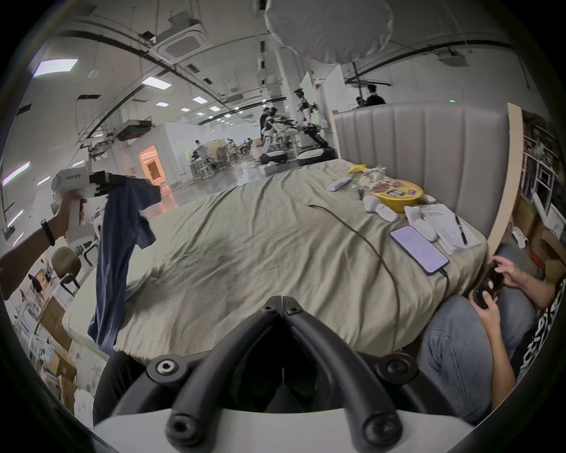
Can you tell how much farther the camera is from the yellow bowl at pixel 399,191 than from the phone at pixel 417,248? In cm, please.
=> Depth difference is 14.7 centimeters.
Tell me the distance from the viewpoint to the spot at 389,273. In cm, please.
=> Approximately 29.3 centimeters.
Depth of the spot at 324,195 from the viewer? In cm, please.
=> About 67.3 centimeters from the camera.
